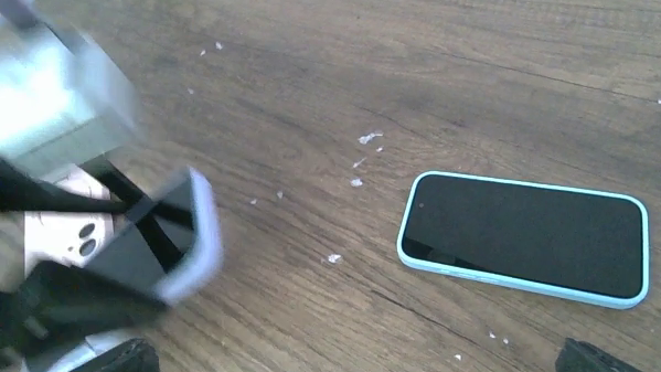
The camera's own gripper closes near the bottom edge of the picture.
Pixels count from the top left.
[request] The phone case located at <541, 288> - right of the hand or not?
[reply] yep
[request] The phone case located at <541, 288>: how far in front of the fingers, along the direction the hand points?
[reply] Approximately 14.7cm.
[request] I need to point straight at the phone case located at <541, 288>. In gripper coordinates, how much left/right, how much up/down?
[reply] 11.2cm to the right, then 8.1cm down.
